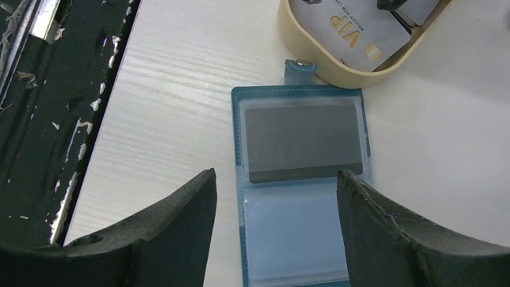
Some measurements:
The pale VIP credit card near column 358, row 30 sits 17.5 cm from the gripper's fingertips.
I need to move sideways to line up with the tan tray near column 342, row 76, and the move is 4.8 cm right.
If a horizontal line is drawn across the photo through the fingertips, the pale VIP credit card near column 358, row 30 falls above it.
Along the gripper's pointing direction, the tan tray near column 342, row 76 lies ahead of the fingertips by 11.0 cm.
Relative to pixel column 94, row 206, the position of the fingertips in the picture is higher.
